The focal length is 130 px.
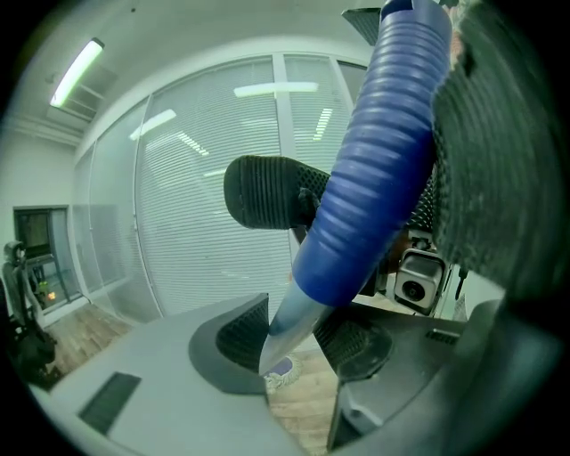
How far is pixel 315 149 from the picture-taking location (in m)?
0.766

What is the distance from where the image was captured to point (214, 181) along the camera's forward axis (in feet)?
2.505

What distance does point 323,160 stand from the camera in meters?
0.776

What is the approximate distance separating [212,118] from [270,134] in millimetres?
462

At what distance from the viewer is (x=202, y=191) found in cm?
76.7

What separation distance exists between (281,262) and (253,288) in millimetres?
273

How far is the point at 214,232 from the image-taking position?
0.797 meters

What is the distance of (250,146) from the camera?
0.750m

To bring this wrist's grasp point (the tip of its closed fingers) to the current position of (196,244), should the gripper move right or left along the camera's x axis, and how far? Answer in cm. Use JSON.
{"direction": "left", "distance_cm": 63.5}

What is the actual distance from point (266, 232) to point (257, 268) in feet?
0.791

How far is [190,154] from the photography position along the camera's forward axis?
2.413ft

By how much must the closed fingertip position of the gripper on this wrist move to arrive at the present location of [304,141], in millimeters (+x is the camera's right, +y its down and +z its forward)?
(87, -595, 648)

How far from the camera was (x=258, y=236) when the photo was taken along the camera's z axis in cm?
80.7

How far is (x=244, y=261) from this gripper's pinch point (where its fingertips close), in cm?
78.7

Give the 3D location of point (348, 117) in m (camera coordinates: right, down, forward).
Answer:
(0.422, -0.780, 0.746)

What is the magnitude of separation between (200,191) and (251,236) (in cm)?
45.3

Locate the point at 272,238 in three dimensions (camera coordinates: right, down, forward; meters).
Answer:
(-0.098, 0.069, 0.810)

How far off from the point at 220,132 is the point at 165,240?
0.875 metres

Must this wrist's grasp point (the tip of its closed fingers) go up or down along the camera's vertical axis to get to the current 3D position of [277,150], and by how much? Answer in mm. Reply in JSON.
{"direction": "up", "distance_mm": 528}

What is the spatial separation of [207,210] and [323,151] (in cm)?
83.3

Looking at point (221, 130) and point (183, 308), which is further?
point (183, 308)

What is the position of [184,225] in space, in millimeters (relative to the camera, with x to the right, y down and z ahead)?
(-713, -8, 784)

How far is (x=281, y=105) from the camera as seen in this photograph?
0.718 m
